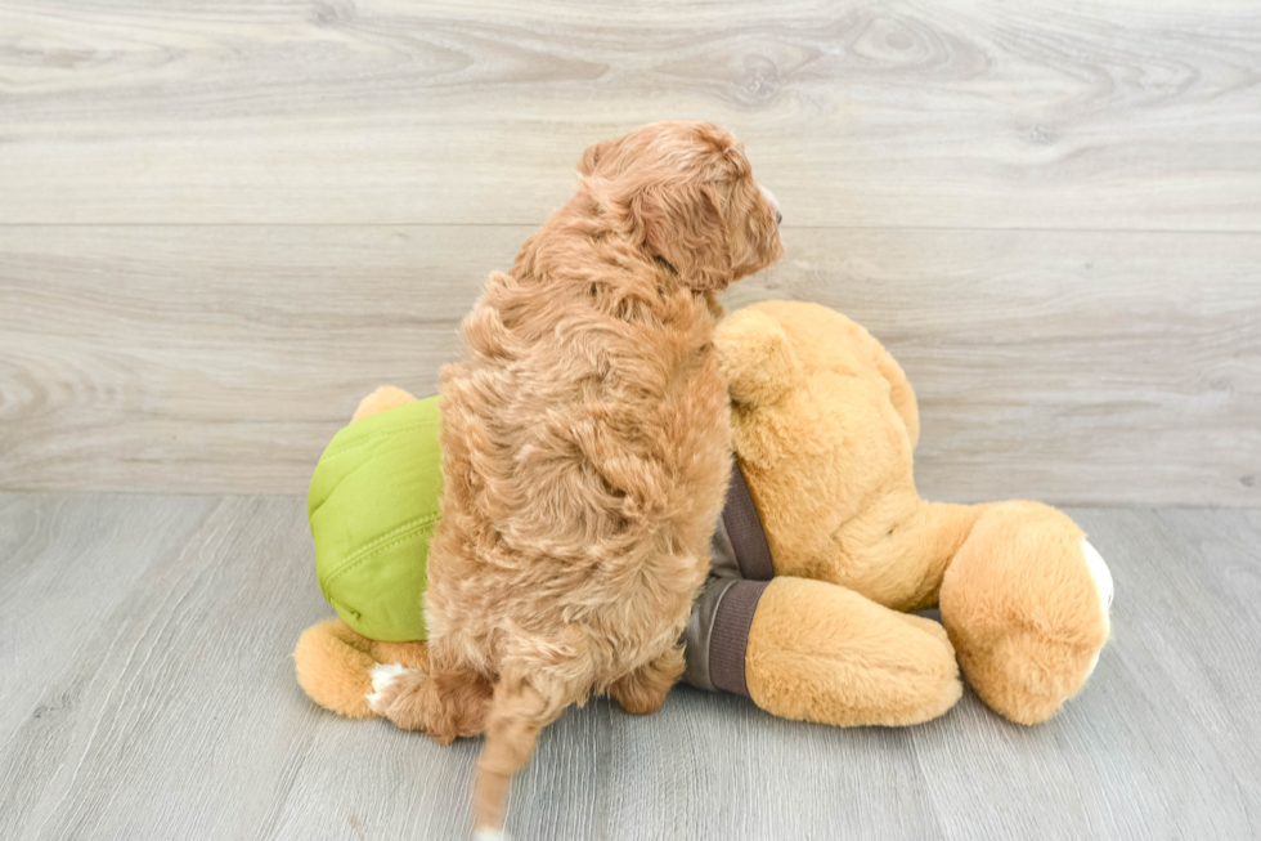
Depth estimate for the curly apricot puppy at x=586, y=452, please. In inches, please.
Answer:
In camera coordinates, the curly apricot puppy at x=586, y=452 has a depth of 20 inches.
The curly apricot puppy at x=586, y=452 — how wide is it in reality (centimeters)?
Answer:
The curly apricot puppy at x=586, y=452 has a width of 15 centimeters.
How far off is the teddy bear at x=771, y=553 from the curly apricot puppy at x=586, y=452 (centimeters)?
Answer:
Measured point to point, the curly apricot puppy at x=586, y=452 and the teddy bear at x=771, y=553 are 16 centimeters apart.
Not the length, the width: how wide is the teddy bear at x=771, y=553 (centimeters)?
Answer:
For the teddy bear at x=771, y=553, the width is 22 centimeters.
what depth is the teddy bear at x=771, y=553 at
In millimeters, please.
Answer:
The camera is separated from the teddy bear at x=771, y=553 by 621 millimeters.
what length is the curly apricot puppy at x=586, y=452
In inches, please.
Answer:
From one end to the other, the curly apricot puppy at x=586, y=452 is roughly 14 inches.
